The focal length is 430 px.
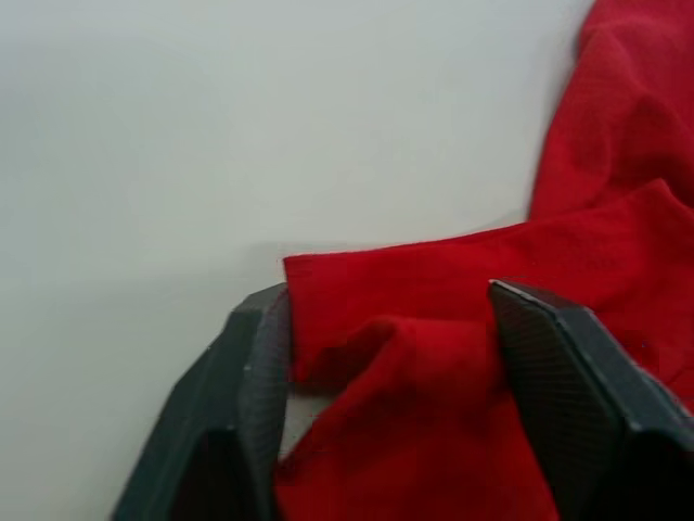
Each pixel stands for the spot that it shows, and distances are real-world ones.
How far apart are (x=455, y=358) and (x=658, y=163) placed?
10.0cm

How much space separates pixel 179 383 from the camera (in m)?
0.06

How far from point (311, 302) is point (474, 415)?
4.1 centimetres

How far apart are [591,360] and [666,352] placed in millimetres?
64

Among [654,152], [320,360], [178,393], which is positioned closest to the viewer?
[178,393]

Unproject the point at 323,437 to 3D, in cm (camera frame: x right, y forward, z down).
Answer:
(-0.5, 8.3, 3.5)

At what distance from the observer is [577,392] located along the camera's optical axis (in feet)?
0.21

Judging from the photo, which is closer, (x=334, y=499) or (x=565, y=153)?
(x=334, y=499)

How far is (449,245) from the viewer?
4.29 inches

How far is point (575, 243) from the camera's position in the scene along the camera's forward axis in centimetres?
11.4

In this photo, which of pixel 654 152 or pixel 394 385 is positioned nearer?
pixel 394 385

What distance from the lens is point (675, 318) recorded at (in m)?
0.11

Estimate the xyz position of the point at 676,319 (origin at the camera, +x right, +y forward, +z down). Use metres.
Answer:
(0.087, 0.112, 0.016)

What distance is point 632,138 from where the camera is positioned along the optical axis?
132 millimetres

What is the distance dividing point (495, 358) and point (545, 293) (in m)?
0.02

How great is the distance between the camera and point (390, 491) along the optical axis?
0.08 m

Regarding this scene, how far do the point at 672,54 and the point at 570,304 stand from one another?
0.14m

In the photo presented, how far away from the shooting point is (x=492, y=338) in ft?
0.28

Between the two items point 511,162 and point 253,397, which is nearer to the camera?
point 253,397

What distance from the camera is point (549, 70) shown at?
0.551 ft

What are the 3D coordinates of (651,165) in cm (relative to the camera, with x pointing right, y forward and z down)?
(9.3, 12.8, -2.9)

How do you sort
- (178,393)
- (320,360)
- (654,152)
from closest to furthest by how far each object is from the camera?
1. (178,393)
2. (320,360)
3. (654,152)

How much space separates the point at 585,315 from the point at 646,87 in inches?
4.48
